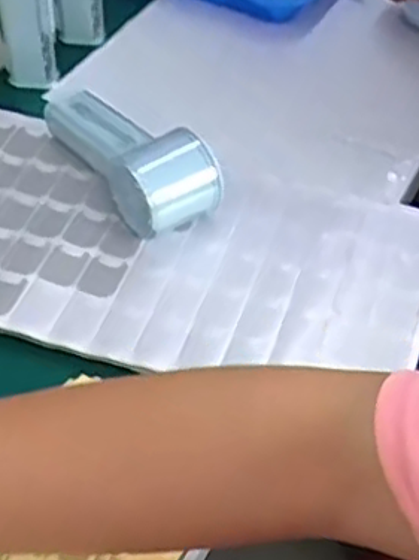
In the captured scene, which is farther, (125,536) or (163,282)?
(163,282)

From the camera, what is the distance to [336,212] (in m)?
0.59

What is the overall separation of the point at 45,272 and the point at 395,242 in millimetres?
237

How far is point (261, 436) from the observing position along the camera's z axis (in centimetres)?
32.9

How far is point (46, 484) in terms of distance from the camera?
1.103ft

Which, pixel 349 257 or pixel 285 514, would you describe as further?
pixel 349 257

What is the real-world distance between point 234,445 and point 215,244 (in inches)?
10.06

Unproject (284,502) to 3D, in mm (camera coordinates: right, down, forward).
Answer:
(30, 90, 331)

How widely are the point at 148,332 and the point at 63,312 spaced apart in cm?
5.5

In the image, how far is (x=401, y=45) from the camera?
31.41 inches

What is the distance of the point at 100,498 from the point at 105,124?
0.34 metres

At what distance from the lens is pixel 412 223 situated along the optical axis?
0.59 meters

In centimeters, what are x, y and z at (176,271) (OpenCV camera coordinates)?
(-2.1, -0.5, 54.7)

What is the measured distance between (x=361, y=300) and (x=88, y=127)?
0.771ft

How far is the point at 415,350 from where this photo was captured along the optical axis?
51.9cm

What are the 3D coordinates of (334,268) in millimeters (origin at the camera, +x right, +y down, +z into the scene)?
(83, -7, 552)

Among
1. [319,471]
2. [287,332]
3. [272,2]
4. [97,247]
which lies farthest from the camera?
[272,2]

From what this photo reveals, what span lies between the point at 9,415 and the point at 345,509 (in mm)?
140

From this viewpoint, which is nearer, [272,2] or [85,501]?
[85,501]

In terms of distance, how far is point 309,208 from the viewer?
1.951 ft

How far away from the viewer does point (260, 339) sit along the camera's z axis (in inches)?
19.86

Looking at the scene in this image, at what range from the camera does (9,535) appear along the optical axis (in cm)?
33.5

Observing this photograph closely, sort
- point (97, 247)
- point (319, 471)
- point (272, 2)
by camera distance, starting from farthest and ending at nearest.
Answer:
point (272, 2) > point (97, 247) > point (319, 471)
